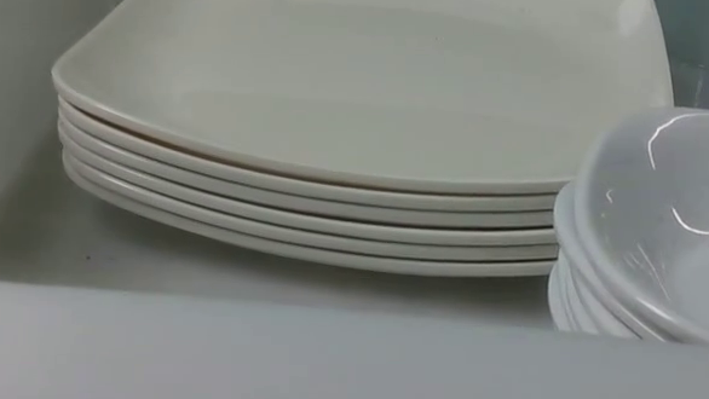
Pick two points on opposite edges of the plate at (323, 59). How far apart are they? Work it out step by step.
Real size ≈ 24.3 cm
Edges: (95, 27), (670, 100)
Size in the image = √((670 - 95)² + (100 - 27)²) = 580 px
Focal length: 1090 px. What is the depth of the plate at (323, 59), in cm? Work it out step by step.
Distance = focal length · real size / size in the image = 1090 · 24.3 / 580 = 45.7 cm
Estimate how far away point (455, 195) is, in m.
0.375
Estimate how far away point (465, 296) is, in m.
0.403
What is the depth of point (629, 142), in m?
0.299
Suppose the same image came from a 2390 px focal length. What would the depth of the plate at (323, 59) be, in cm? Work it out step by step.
Distance = focal length · real size / size in the image = 2390 · 24.3 / 580 = 100.1 cm
